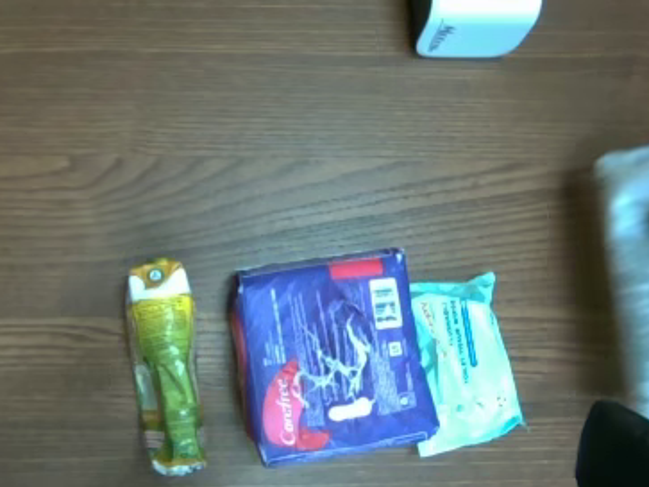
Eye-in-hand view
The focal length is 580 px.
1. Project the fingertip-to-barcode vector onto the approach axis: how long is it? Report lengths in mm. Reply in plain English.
267 mm ahead.
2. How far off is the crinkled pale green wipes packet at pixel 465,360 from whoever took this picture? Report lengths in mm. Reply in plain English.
Depth: 419 mm.
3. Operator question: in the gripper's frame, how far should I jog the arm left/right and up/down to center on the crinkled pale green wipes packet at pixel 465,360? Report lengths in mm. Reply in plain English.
Go 146 mm right and 199 mm down.
